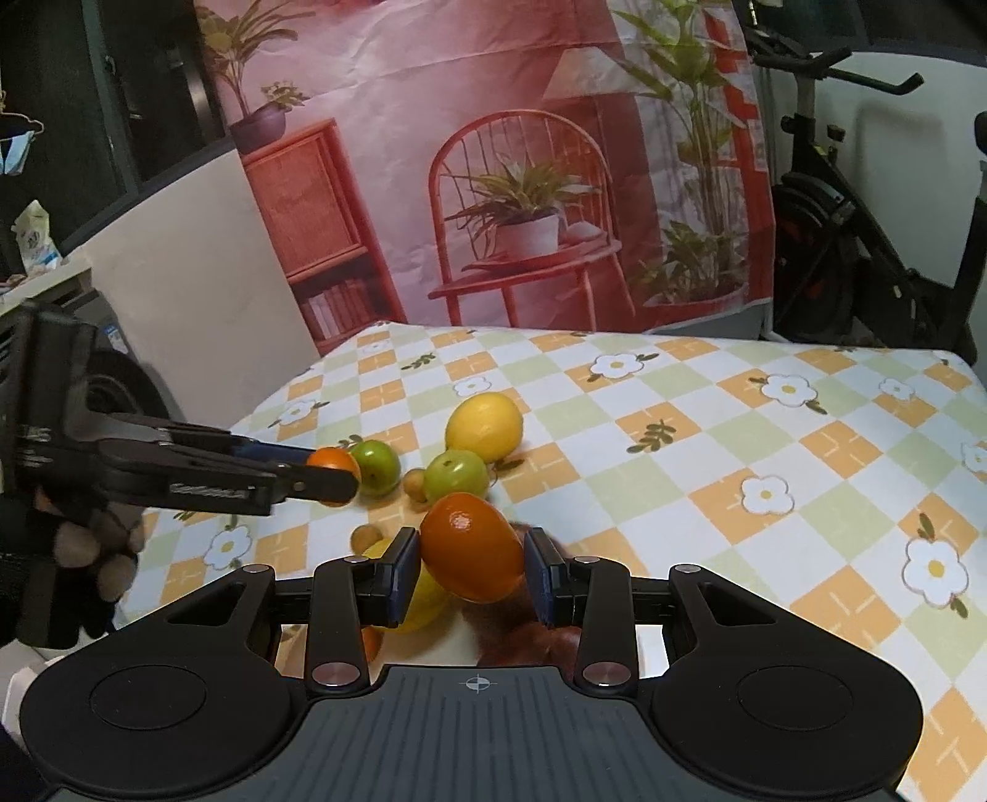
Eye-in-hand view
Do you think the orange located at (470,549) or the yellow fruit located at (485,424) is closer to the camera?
The orange
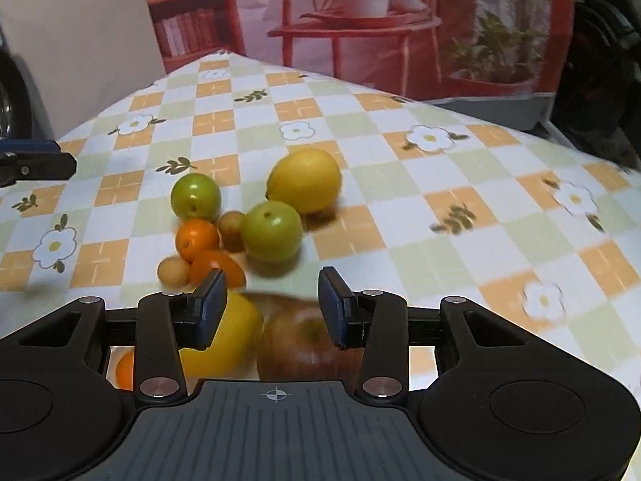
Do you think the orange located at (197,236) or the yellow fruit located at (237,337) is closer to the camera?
The yellow fruit
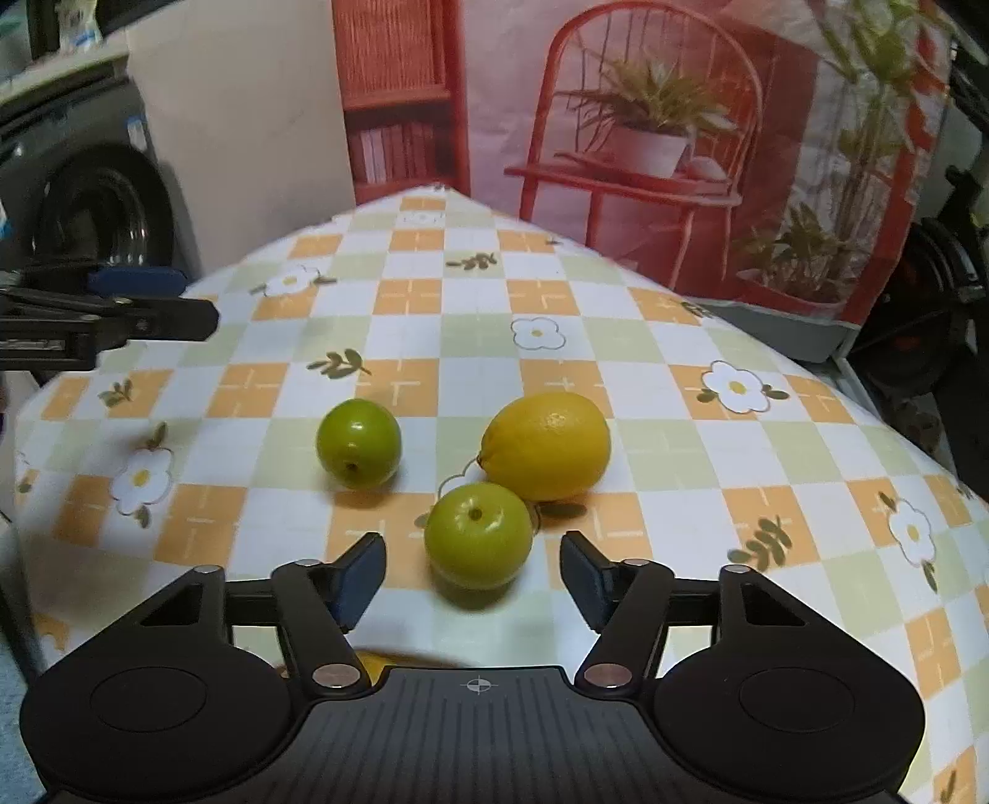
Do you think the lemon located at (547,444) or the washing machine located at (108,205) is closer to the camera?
The lemon
